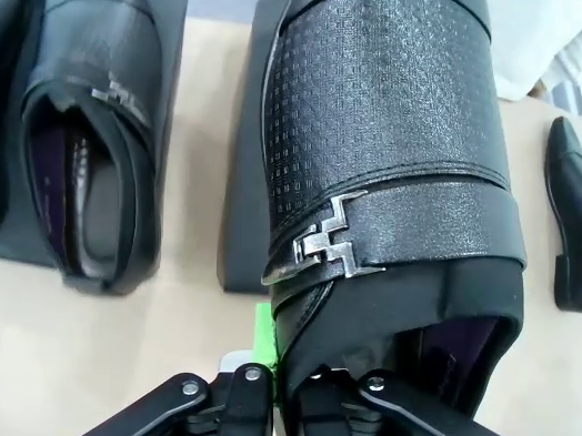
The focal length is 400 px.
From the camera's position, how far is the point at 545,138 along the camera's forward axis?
49.5 centimetres

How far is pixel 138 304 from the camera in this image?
348mm

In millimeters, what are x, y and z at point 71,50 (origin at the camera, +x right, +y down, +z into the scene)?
(-140, -109, 215)

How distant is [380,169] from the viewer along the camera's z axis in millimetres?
96

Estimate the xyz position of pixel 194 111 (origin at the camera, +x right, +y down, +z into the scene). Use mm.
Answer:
(-97, -109, 391)

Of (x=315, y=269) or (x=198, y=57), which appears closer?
(x=315, y=269)

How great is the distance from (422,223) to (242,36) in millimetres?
396

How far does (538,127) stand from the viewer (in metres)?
0.49

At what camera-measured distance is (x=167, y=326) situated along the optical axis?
35.0 centimetres

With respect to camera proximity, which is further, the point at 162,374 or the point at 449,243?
the point at 162,374

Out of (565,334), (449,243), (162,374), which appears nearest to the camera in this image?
(449,243)

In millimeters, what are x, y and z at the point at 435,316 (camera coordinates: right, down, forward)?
(34, 23, 88)

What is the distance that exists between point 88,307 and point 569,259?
56.2 centimetres

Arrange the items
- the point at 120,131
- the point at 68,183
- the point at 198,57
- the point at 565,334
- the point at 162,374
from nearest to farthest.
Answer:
1. the point at 120,131
2. the point at 68,183
3. the point at 162,374
4. the point at 198,57
5. the point at 565,334

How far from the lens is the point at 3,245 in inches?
10.63

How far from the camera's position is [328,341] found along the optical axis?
95 millimetres

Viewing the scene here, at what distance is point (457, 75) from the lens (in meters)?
0.10

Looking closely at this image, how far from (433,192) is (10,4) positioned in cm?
32.1

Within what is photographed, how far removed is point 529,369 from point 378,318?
471 mm

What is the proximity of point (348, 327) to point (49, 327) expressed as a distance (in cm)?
34.4

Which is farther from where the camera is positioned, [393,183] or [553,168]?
[553,168]

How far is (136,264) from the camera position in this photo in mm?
228
